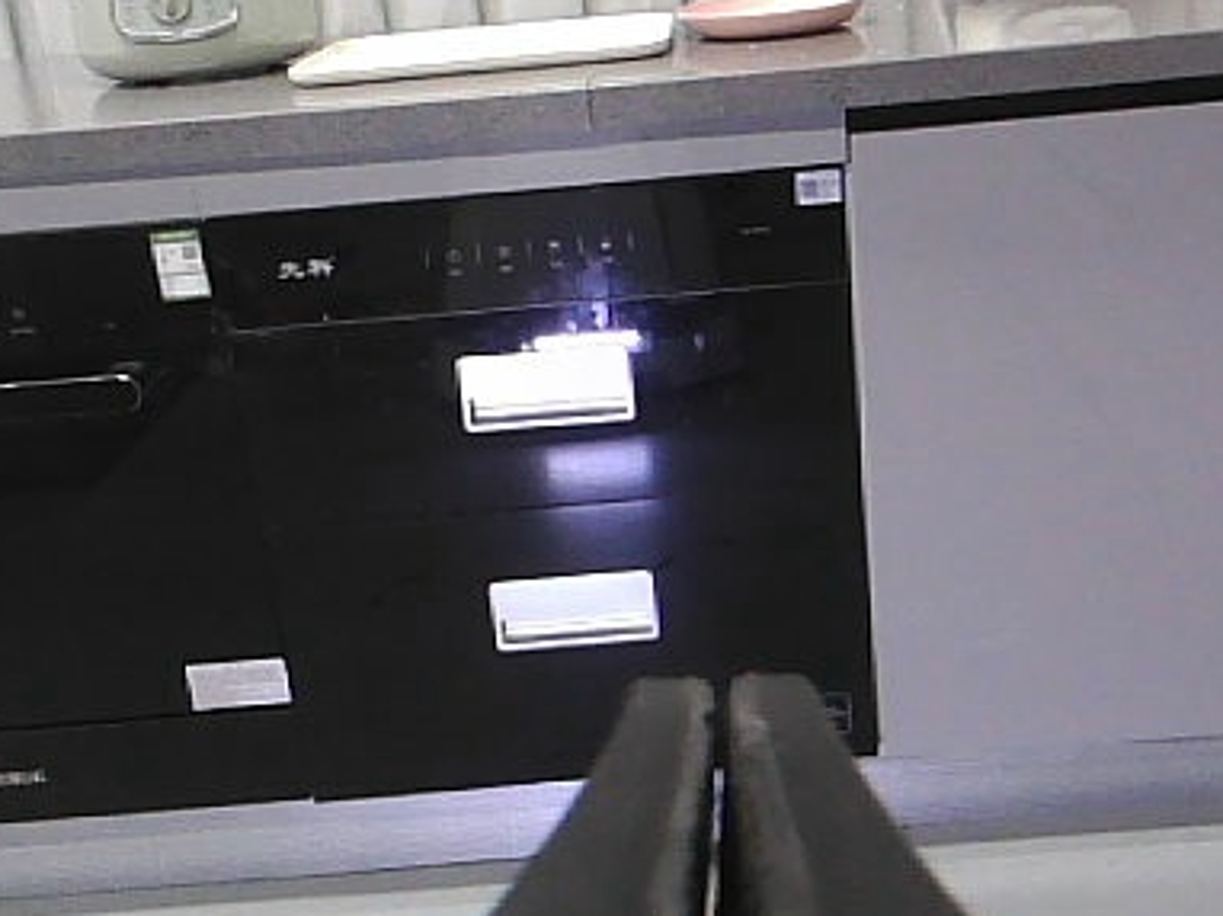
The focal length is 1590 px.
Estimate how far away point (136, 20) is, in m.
1.585
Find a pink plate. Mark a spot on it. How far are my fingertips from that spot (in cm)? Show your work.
Where the fingertips would meet: pixel (723, 796), depth ~ 12.0 cm
Pink plate: pixel (769, 14), depth ~ 157.1 cm
Forward = object depth - fingertip depth = 157.1 - 12.0 = 145.1 cm
Right of the fingertips ~ 4.7 cm
Down from the fingertips ~ -41.0 cm
Total distance = sqrt(forward**2 + right**2 + down**2) = sqrt(145.1**2 + 4.7**2 + (-41.0)**2) = 150.9 cm
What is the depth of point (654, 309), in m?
1.486
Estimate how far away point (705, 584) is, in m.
1.588
